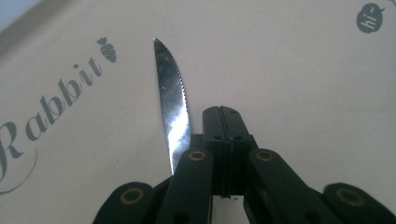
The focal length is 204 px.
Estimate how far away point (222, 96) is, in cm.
12.6
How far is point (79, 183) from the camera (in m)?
0.106
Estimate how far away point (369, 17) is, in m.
0.153
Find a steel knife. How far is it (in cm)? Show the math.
Pixel: (172, 100)
Edge pixels: (160, 106), (186, 102)
Size in the image = sqrt((186 - 160)^2 + (106 - 102)^2) = 26 px
Actual size: about 1.6 cm
Distance from the camera = focal length * actual size / size in the image = 204 * 1.6 / 26 = 12.6 cm
